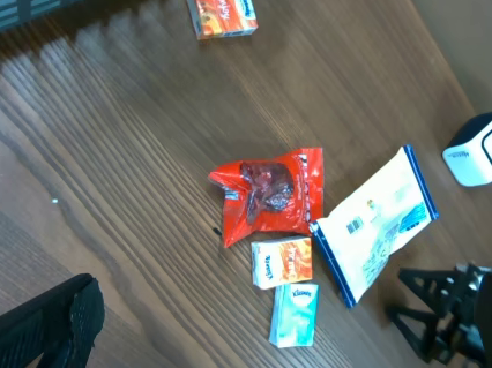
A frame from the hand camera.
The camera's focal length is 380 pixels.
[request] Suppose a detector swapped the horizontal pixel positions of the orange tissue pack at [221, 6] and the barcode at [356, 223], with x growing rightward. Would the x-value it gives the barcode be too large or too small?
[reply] Too small
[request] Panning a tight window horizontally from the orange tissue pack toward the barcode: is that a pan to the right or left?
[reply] Right
